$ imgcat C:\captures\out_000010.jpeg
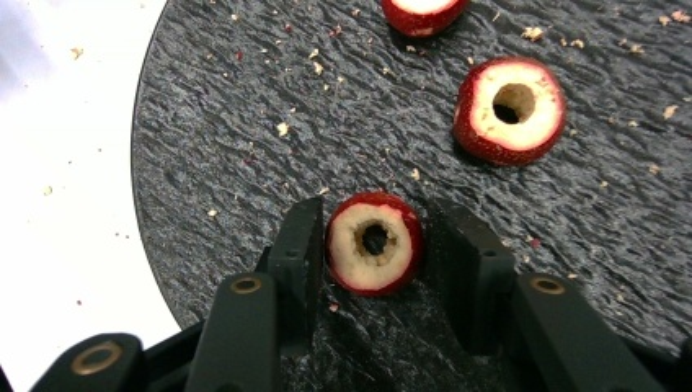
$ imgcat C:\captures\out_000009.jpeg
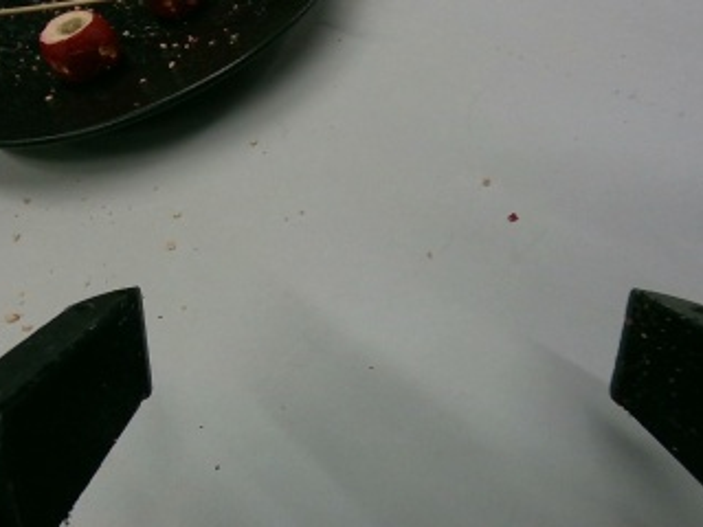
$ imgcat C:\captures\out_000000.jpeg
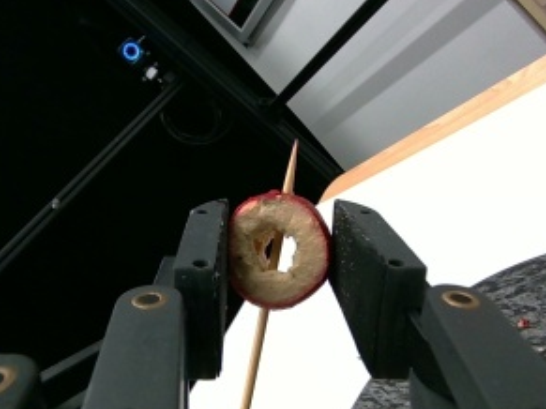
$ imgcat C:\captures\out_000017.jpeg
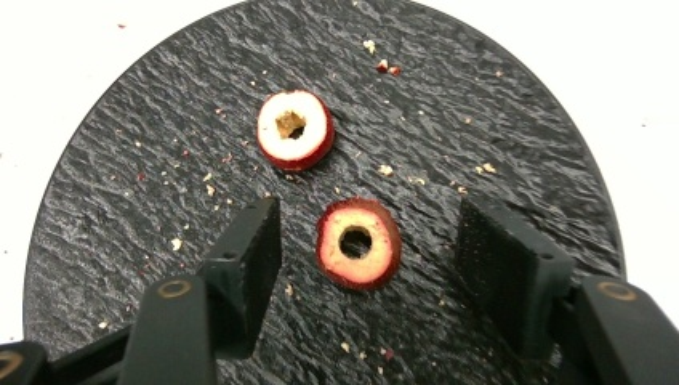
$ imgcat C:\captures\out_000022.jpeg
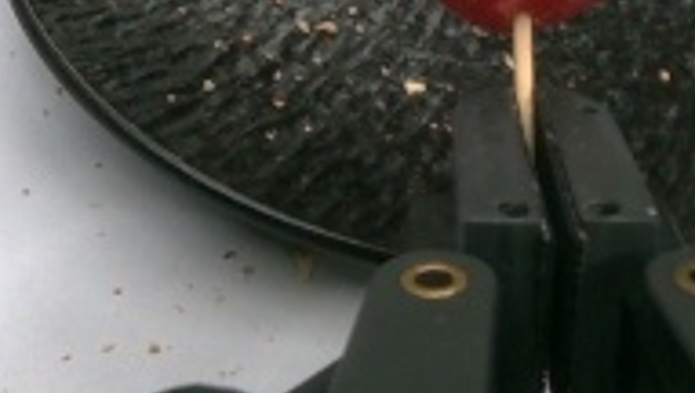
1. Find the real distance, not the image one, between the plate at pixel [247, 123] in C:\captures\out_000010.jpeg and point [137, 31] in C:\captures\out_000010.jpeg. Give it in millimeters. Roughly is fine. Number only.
80
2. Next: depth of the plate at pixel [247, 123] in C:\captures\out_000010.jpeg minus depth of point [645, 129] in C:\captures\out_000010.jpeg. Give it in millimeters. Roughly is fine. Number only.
27
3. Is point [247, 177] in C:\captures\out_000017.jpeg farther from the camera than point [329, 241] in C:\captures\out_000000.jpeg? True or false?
True.
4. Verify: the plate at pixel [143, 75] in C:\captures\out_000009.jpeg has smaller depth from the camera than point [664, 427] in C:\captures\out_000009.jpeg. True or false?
False.
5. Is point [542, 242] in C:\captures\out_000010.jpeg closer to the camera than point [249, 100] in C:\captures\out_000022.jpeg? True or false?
True.
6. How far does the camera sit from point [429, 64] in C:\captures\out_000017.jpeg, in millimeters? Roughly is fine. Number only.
133
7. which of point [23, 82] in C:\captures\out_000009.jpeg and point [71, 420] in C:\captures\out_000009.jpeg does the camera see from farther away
point [23, 82] in C:\captures\out_000009.jpeg
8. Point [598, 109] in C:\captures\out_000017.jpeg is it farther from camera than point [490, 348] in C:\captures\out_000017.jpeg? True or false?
True.
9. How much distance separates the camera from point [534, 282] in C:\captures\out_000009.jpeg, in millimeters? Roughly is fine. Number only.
127
